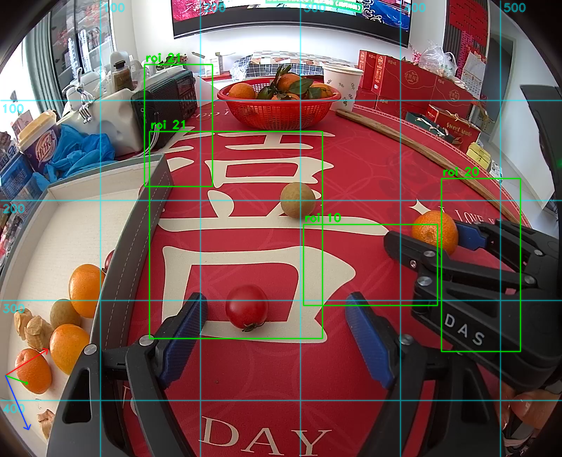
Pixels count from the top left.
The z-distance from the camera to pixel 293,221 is 16.2 centimetres.
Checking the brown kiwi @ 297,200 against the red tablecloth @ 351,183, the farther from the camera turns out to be the red tablecloth.
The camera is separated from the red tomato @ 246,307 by 10.0 centimetres.
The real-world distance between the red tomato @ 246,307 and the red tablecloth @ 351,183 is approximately 15.3 centimetres.
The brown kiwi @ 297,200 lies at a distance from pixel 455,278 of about 11.2 centimetres.
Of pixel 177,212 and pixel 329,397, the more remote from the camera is pixel 177,212.
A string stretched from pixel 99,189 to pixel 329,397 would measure 28.6 centimetres.
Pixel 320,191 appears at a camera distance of 18.3 centimetres.
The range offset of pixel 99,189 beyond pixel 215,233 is 2.7 centimetres.
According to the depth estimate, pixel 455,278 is 7.6 centimetres from the camera.
